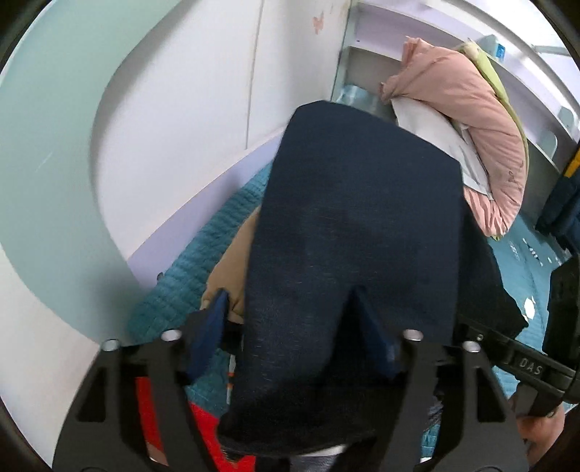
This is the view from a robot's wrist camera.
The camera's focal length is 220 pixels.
**Question:** depth of pixel 152,138
**Answer:** 187 millimetres

**Question:** Determine whether pixel 207,76 or pixel 432,214 is closer to the camera.
**Answer:** pixel 432,214

**Question:** Judge whether pixel 292,159 lies more than 280 millimetres away from the camera.
**Answer:** no

**Question:** Tell me how much more distant pixel 320,48 is than pixel 158,167.
**Answer:** 272 millimetres

**Question:** Along the viewing direction, how far away is pixel 129,117?
**Answer:** 145 millimetres

**Question:** Tell me how far it is between pixel 292,159 and pixel 432,214.
**Answer:** 118 millimetres

